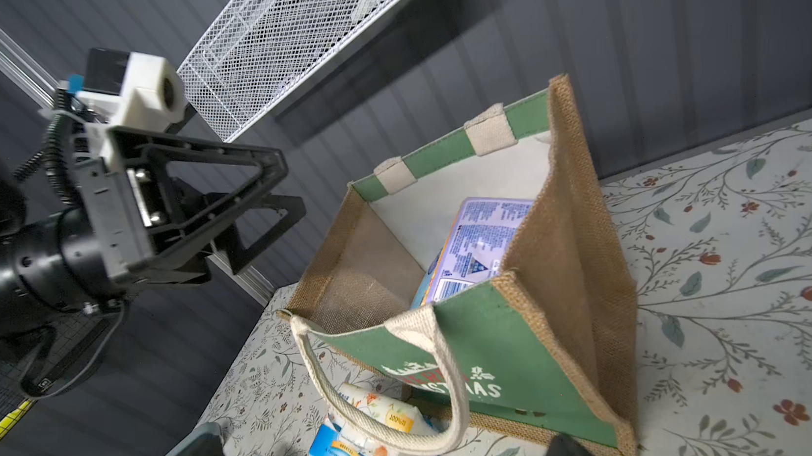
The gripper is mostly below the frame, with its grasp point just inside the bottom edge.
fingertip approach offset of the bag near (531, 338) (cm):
9.3
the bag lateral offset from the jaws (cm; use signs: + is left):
-8.3
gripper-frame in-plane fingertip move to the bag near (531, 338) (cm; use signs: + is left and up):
(-8.3, -3.5)
